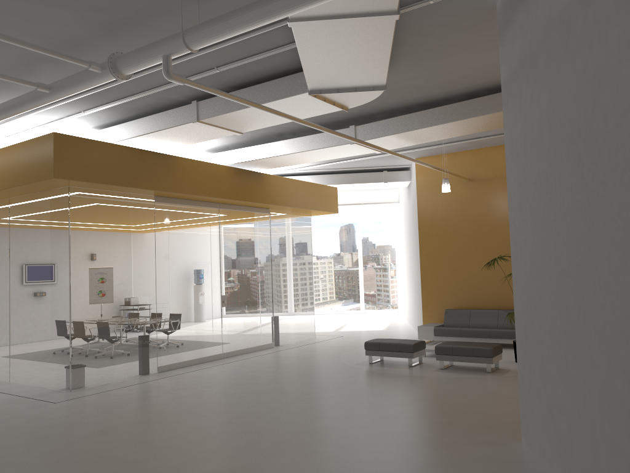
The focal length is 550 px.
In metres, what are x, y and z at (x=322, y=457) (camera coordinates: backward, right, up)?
(-5.20, 0.07, -2.11)

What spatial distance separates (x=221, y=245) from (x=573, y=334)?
8.58 meters

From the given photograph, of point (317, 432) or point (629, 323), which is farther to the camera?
point (317, 432)

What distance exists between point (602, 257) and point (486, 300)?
948cm

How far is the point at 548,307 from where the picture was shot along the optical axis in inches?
179

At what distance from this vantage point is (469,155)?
1299 centimetres

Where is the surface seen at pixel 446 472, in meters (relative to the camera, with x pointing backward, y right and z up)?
(-4.72, 1.14, -2.04)

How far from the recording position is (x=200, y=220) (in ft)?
36.7

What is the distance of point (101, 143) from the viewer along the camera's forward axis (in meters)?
8.80

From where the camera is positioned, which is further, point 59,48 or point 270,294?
point 270,294

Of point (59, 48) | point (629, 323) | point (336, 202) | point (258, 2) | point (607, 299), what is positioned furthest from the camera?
point (336, 202)

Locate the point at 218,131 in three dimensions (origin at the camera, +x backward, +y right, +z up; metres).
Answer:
(-8.94, -1.59, 1.72)

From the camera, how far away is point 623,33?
3.12 metres

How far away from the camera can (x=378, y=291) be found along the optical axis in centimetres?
2164

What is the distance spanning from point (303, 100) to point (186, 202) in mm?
4334

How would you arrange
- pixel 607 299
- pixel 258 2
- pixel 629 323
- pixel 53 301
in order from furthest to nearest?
pixel 53 301 → pixel 258 2 → pixel 607 299 → pixel 629 323

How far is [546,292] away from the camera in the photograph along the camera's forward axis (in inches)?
180

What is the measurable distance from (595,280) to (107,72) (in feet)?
16.9

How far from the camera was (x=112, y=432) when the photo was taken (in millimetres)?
6304

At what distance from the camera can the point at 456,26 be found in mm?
6235

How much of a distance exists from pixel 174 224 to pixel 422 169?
20.9 ft

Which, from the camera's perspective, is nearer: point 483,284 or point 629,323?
point 629,323

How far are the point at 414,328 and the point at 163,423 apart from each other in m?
10.2
